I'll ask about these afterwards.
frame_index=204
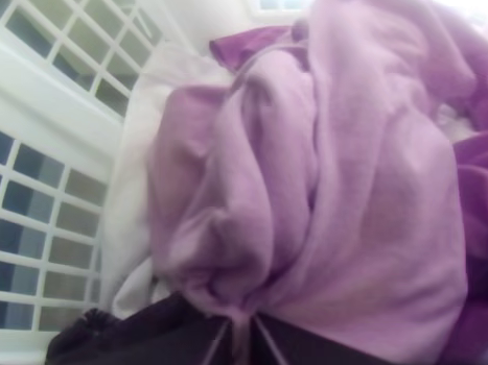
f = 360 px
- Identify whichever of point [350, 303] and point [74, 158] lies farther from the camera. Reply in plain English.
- Comparing point [74, 158] and point [350, 303], the more distant object is point [74, 158].
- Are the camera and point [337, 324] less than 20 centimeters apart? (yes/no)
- Yes.
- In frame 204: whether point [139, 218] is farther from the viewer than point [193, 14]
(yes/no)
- No.
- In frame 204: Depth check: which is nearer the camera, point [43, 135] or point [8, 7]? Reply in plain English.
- Between point [43, 135] and point [8, 7], the one that comes first in depth is point [8, 7].
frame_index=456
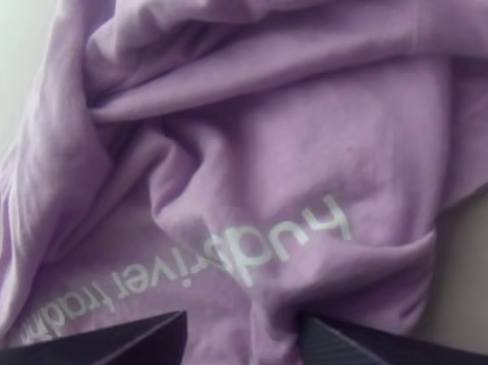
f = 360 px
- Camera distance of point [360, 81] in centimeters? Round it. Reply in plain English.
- Point [360, 81] lies at roughly 11 centimeters from the camera.
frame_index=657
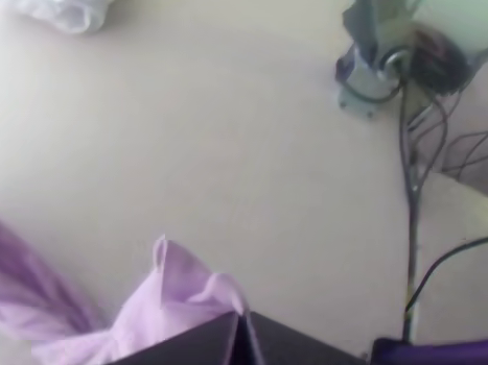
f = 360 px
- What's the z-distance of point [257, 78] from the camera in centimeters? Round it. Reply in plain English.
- Point [257, 78] is at a depth of 44 centimeters.
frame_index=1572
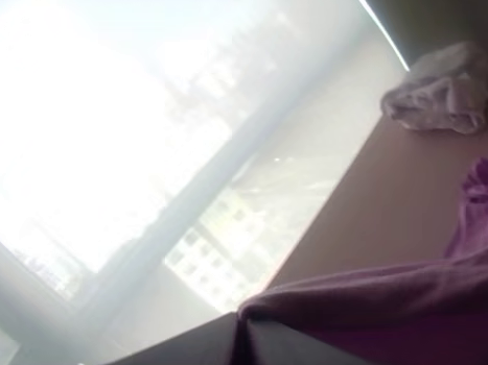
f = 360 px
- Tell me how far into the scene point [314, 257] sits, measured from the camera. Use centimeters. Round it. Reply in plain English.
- Along the camera's viewing axis, point [314, 257] is 65 centimeters out.
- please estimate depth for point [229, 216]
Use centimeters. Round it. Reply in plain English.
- Relative to the camera, point [229, 216] sits at a depth of 84 centimeters.
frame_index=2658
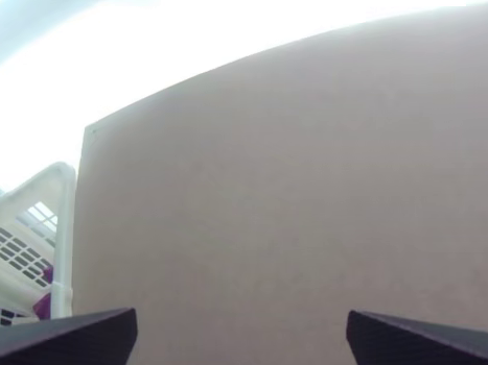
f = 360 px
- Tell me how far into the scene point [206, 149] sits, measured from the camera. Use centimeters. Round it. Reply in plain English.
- The distance between the lens and point [206, 149] is 43 centimeters.
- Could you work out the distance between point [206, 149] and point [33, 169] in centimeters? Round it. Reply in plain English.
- The distance from point [206, 149] to point [33, 169] is 59 centimeters.
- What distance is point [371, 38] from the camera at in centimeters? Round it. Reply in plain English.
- From the viewpoint of this photo, point [371, 38] is 48 centimeters away.
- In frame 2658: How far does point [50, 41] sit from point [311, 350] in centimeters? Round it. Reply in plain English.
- Point [50, 41] lies at a distance from point [311, 350] of about 66 centimeters.
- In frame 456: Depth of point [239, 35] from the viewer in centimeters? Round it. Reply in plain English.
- The range from the camera to point [239, 35] is 12 centimeters.
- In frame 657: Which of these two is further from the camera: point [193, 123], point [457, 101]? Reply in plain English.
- Of point [193, 123] and point [457, 101], the one sitting further away is point [457, 101].
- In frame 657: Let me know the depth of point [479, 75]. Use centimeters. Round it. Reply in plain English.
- As far as I can tell, point [479, 75] is 72 centimeters from the camera.
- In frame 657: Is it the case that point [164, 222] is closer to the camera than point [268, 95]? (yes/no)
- Yes.
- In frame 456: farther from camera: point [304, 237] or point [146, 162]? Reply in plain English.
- Of point [304, 237] and point [146, 162], the one with the larger depth is point [146, 162].
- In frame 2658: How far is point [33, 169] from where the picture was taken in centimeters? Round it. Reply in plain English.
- The distance from the camera to point [33, 169] is 78 centimeters.
